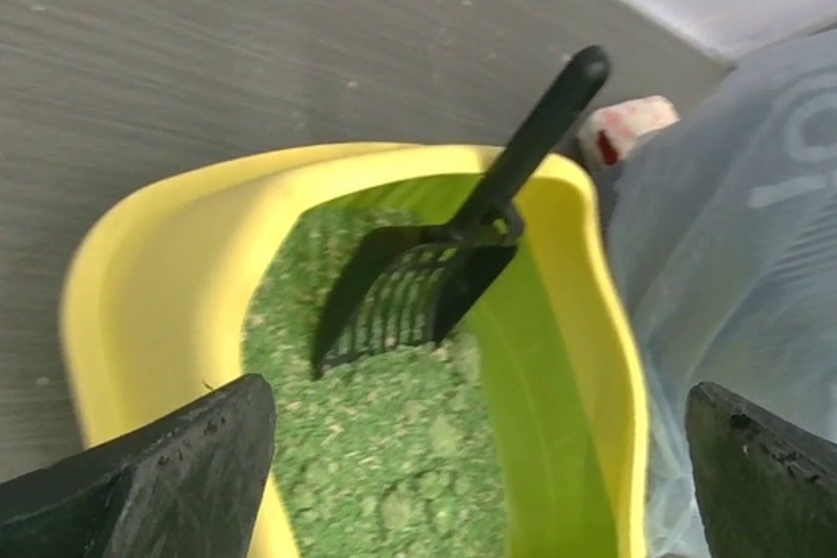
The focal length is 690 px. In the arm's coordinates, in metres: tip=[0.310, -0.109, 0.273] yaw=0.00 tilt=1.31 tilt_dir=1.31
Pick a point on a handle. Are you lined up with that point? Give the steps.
Handle: pixel (581, 78)
Spot straight below the gripper: (120, 470)
Error right in the image ≈ 0.097 m
Error up in the image ≈ 0.154 m
Image right, in the arm's axes = (cos(yaw), sin(yaw)) = (cos(0.00), sin(0.00)) = (1.000, 0.000)
Image up, in the arm's axes = (-sin(yaw), cos(yaw)) = (0.000, 1.000)
Move = error right × image right + error up × image up = 0.097 × (1.000, 0.000) + 0.154 × (0.000, 1.000) = (0.097, 0.154) m
New position = tip + move = (0.310, -0.109) + (0.097, 0.154) = (0.407, 0.045) m
Distance to move = √(0.097² + 0.154²) = 0.182 m
Lined up (within 0.02 m)? 0.182 ≥ 0.02, so no
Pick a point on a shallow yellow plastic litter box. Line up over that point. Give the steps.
Shallow yellow plastic litter box: pixel (177, 249)
Spot straight below the gripper: (120, 470)
Error right in the image ≈ -0.026 m (measured in the arm's xy plane; from this camera angle, the point appears right of the landing spot)
Error up in the image ≈ 0.067 m
Image right, in the arm's axes = (cos(yaw), sin(yaw)) = (cos(0.00), sin(0.00)) = (1.000, 0.000)
Image up, in the arm's axes = (-sin(yaw), cos(yaw)) = (0.000, 1.000)
Move = error right × image right + error up × image up = -0.026 × (1.000, 0.000) + 0.067 × (0.000, 1.000) = (-0.026, 0.067) m
New position = tip + move = (0.310, -0.109) + (-0.026, 0.067) = (0.284, -0.042) m
Distance to move = √((-0.026)² + 0.067²) = 0.072 m
Lined up already (within 0.02 m)? 0.072 ≥ 0.02, so no
